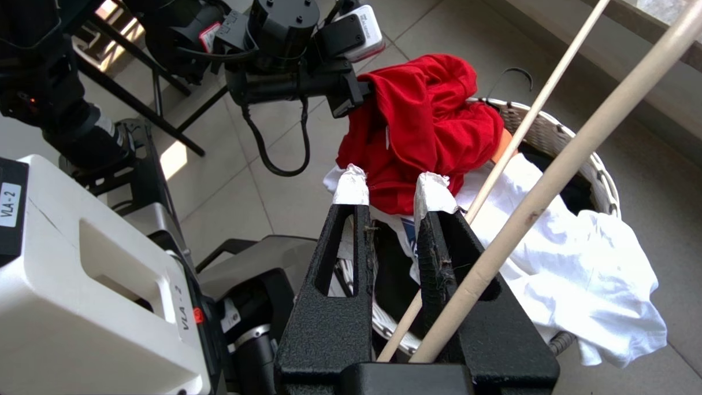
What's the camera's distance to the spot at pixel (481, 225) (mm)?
Around 459 mm.
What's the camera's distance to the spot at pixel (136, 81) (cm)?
Around 182 cm.
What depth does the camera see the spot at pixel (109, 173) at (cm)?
Around 76 cm.
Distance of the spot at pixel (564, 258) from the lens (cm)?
Around 38 cm.
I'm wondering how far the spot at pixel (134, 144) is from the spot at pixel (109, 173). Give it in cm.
Around 8 cm.
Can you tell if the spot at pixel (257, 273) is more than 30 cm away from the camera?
Yes.
